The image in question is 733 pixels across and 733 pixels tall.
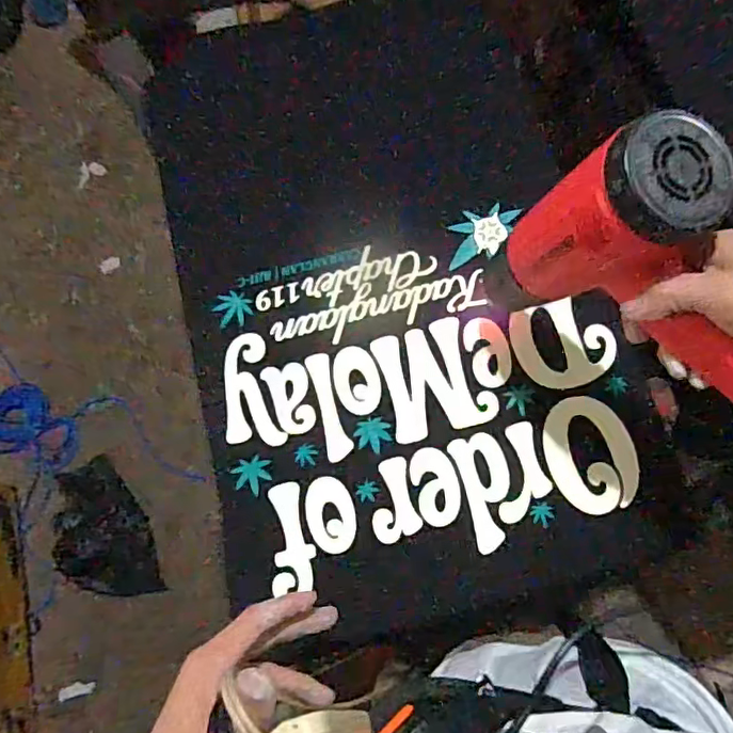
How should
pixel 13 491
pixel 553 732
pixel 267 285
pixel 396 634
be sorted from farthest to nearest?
pixel 267 285
pixel 396 634
pixel 13 491
pixel 553 732

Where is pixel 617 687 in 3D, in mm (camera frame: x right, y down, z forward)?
(189, 242, 453)

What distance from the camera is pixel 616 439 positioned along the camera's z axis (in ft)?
1.78

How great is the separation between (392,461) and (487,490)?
0.09 meters

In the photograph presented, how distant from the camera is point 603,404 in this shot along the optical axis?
1.814ft

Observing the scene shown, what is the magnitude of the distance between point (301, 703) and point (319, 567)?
13.5 centimetres

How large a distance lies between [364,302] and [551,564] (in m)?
0.29

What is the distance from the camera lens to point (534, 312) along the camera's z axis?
0.58m

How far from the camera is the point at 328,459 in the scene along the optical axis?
0.56 metres

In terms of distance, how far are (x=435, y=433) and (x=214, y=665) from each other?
10.64 inches

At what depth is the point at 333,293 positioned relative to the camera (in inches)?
23.91

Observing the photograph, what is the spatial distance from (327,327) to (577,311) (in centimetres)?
24.2

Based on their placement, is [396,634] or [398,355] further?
[398,355]

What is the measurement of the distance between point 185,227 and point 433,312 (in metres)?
0.27

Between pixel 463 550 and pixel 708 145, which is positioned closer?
pixel 708 145

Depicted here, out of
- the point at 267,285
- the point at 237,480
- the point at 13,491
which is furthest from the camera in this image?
the point at 267,285

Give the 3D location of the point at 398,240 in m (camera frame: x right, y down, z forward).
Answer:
(0.033, -0.128, 0.626)

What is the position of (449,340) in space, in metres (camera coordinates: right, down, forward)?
(0.080, -0.024, 0.583)

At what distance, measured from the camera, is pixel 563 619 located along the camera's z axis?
19.80 inches

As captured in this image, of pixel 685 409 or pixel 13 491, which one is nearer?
pixel 13 491

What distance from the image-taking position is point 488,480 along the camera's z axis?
54.4cm

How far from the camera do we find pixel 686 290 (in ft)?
1.09

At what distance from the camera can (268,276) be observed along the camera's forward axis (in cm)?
62.1
